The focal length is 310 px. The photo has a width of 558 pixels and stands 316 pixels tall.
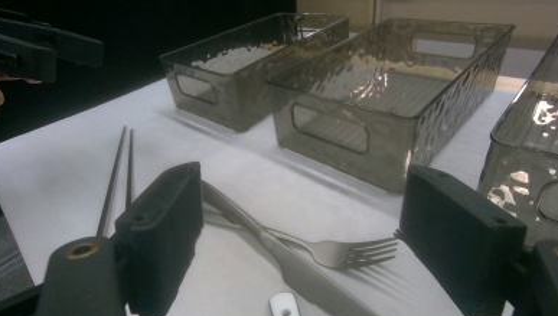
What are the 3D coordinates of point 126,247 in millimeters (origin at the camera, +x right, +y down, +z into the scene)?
(-32, 19, 65)

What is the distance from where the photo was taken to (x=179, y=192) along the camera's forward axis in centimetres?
7.8

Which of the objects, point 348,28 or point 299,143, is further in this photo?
point 348,28

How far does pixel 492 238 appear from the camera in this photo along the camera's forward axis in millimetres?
66

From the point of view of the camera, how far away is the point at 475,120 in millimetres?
350

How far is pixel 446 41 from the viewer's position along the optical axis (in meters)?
0.42

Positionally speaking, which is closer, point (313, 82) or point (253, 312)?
point (253, 312)

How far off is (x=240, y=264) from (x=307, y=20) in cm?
45.1

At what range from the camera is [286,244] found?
0.805 ft

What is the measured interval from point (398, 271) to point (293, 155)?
162 mm

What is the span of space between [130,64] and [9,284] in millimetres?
896

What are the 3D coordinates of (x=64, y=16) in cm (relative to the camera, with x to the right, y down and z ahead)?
(-58.1, -38.2, 83.3)

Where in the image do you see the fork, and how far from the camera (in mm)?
(343, 253), 230 mm

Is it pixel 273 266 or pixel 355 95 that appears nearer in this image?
pixel 273 266

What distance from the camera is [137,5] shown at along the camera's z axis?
924 millimetres

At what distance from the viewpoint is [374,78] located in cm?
46.4

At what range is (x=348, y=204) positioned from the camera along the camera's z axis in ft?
0.89

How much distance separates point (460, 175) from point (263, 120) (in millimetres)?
231
